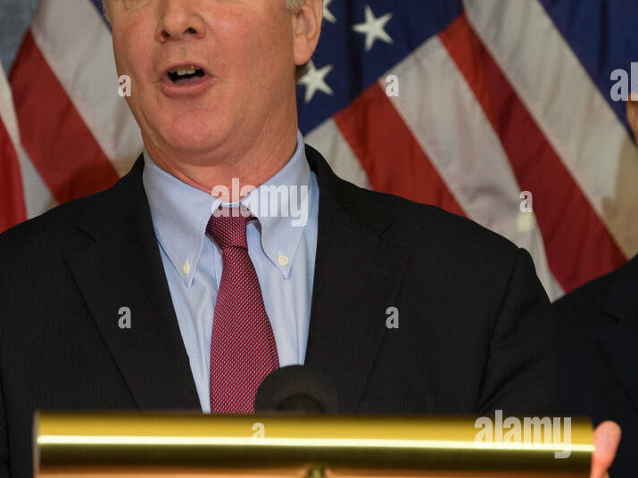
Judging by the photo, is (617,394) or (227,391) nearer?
(227,391)

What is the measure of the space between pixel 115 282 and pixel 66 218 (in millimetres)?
215

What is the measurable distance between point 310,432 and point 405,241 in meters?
1.29

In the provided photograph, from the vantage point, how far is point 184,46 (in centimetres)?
258

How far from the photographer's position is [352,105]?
13.3 ft

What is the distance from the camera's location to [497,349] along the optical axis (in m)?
2.48

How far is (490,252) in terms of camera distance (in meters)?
2.60

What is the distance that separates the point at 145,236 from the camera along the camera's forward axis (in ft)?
8.27

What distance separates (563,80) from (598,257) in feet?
1.65

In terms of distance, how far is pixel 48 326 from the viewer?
2.41 metres

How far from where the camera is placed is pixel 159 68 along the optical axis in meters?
2.58

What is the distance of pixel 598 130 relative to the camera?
13.8ft

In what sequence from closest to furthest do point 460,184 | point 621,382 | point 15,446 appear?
point 15,446 < point 621,382 < point 460,184

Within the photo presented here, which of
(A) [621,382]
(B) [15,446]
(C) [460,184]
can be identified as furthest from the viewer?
(C) [460,184]

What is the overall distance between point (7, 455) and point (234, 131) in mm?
686

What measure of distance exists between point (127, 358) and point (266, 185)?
1.55 feet

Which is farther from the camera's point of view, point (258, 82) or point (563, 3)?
point (563, 3)

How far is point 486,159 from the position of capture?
4.07m

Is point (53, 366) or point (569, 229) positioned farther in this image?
point (569, 229)

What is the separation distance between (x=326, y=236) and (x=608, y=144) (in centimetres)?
188

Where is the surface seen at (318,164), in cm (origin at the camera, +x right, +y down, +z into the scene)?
(0, -14, 276)

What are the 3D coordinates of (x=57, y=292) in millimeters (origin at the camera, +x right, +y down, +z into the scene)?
(-432, 89, 2475)

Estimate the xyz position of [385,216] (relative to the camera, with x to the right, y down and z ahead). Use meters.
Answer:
(0.12, -0.04, 2.63)
